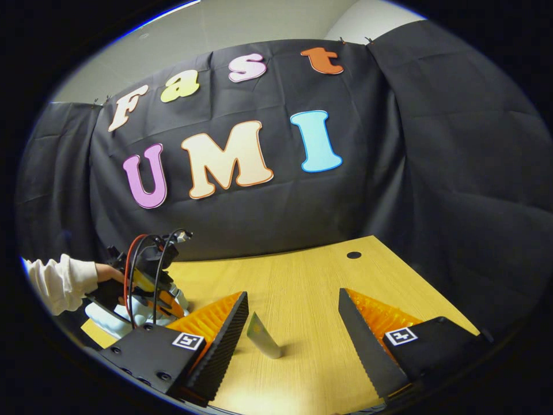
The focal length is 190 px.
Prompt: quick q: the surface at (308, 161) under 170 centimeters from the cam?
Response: yes

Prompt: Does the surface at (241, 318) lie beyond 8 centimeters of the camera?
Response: yes

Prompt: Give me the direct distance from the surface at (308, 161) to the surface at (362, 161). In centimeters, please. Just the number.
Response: 23.0

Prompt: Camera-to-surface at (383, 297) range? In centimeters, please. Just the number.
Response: 35.8

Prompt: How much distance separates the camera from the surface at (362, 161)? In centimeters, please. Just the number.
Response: 68.1

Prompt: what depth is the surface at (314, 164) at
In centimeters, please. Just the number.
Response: 69.0

